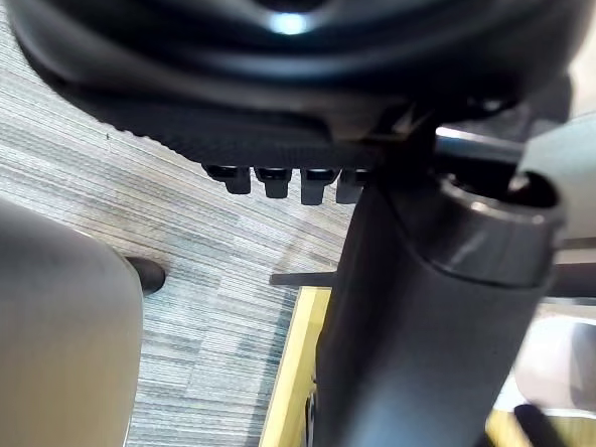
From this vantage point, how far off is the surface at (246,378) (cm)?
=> 56.2cm
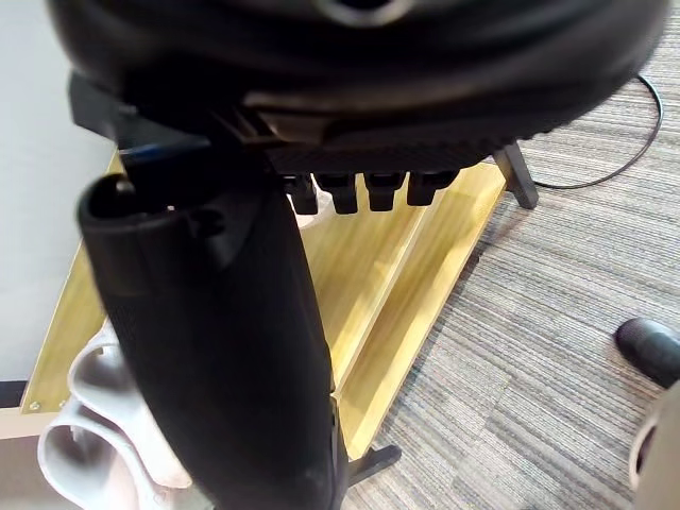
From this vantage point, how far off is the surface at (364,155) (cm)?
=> 6.1cm
